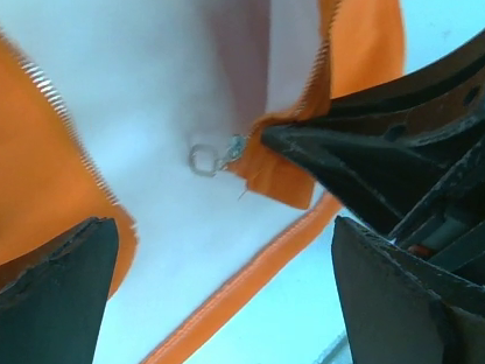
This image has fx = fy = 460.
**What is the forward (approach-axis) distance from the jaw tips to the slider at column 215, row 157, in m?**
0.098 m more.

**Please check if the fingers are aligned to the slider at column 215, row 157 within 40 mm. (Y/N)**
N

